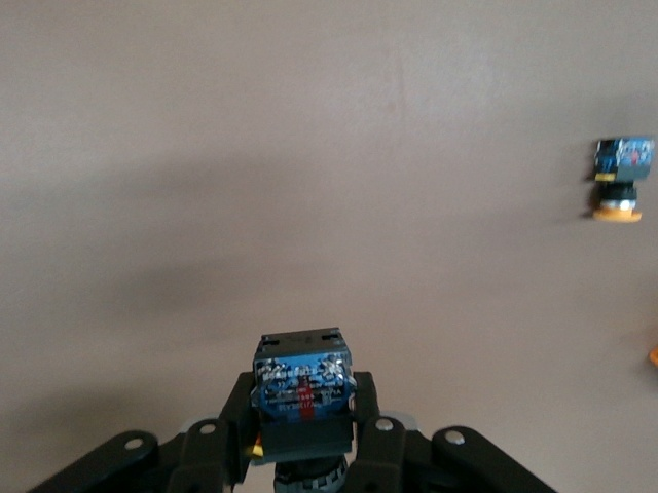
closest to cam between the orange-capped button located at column 622, row 178 and the point at column 280, row 375?
point at column 280, row 375
How far is the point at column 423, row 350 from me, looking through this camera? Use centimetres. Roughly is fine.
43
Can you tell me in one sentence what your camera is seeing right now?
My black gripper is holding a small component with a clear blue-looking housing above a plain greyish-beige surface, with a similar orange-ended part lying off to the right.
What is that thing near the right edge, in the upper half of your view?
It's a small part that looks like a push button or switch, with a blue-looking clear body and an orange end.
Tell me the distance from the camera to the point at column 297, row 261. Use centimetres. Roughly is fine.
39
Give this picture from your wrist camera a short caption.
Gripper holding a small switch-like component
